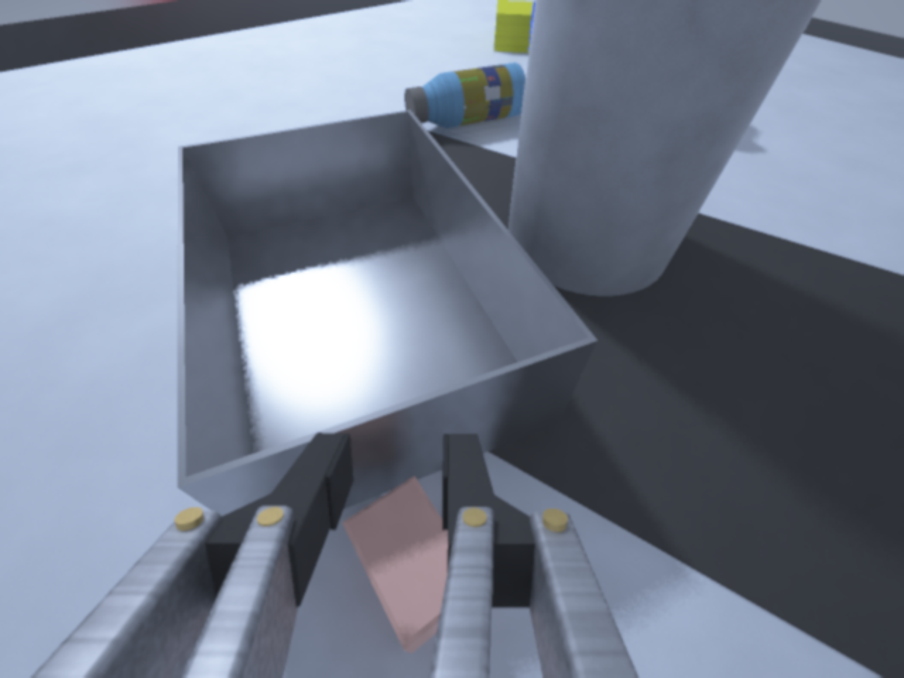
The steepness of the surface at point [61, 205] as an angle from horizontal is 0 deg.
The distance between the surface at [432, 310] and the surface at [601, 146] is 12.1 cm.
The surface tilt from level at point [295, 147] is 90 deg.
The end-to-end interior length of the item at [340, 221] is 20.8 cm.
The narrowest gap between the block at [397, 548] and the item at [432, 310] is 1.1 cm.
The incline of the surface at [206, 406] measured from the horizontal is 90 deg.
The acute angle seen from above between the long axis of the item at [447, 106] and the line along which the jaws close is 23 deg.
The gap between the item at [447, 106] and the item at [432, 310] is 9.7 cm.
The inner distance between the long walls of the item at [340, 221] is 13.7 cm.
